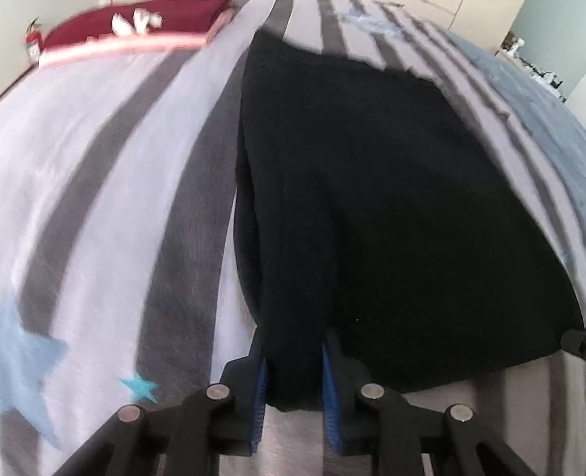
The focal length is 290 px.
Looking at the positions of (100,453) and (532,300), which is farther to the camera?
(532,300)

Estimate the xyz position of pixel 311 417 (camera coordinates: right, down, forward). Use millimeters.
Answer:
(8, 75, 108)

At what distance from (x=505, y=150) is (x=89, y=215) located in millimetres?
408

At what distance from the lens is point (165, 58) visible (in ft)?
0.818

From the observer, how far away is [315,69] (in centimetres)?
26.1

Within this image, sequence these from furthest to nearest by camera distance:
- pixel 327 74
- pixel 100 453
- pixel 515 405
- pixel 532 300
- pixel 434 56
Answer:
pixel 434 56 → pixel 327 74 → pixel 532 300 → pixel 515 405 → pixel 100 453

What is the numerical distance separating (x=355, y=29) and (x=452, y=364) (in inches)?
20.18

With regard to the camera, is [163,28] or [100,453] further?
[163,28]

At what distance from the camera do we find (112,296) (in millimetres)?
119

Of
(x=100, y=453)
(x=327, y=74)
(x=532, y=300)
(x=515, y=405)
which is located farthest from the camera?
(x=327, y=74)

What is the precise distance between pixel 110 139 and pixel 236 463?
212 mm

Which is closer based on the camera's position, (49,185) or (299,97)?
(49,185)

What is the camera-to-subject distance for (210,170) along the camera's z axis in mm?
170

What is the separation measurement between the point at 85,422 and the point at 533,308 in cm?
27.8

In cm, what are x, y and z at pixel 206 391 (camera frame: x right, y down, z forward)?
(-2.4, 4.2, 7.0)

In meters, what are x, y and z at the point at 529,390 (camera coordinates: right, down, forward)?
(0.158, 0.098, 0.128)

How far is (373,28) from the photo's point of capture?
44.5 centimetres

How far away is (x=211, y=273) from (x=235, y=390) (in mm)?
70

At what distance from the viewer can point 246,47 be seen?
28.4cm

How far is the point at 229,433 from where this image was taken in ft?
0.194

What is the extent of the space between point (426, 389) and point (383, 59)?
393mm

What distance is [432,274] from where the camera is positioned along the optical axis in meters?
0.152

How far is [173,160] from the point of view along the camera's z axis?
17.0 cm
